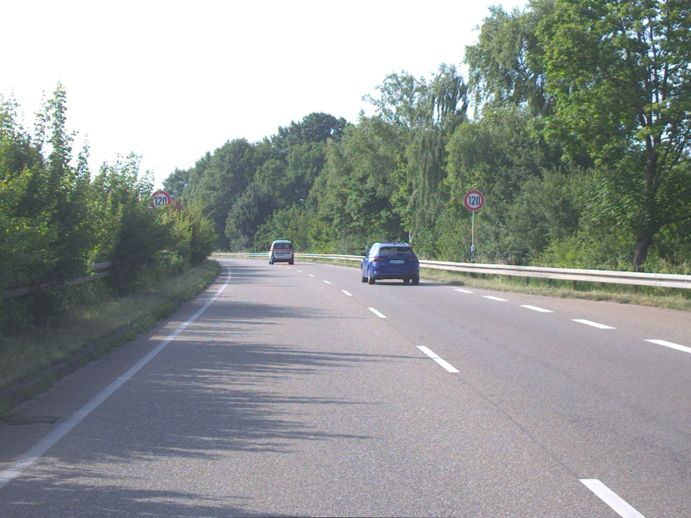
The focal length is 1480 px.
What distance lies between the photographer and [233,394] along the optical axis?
1458 cm

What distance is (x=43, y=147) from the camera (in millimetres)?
20337

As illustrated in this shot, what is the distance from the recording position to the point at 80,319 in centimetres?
2068

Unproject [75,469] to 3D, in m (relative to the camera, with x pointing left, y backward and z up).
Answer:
(1.80, -9.87, -1.40)

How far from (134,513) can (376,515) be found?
136 cm

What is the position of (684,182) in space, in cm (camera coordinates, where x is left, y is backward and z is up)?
(-905, -3957, 203)

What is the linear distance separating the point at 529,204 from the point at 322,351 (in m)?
37.8

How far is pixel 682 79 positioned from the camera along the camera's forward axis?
42885mm

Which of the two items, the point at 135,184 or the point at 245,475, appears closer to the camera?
the point at 245,475

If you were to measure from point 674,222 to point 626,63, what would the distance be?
4.58 metres

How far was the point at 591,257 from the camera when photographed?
145 ft

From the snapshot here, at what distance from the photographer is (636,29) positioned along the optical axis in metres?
40.6

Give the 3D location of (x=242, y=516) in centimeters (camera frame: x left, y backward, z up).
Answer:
(56, -815, -141)

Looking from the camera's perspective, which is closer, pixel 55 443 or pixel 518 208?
pixel 55 443

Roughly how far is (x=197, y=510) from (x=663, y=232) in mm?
33031

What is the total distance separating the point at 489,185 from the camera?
199 feet

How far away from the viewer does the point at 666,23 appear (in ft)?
126

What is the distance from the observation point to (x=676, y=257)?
141 feet

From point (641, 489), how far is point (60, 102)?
1421 centimetres

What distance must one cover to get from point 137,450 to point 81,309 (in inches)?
497

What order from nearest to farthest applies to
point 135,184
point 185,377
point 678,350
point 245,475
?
point 245,475 < point 185,377 < point 678,350 < point 135,184

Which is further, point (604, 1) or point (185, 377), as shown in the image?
point (604, 1)

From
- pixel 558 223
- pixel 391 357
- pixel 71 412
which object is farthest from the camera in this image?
pixel 558 223
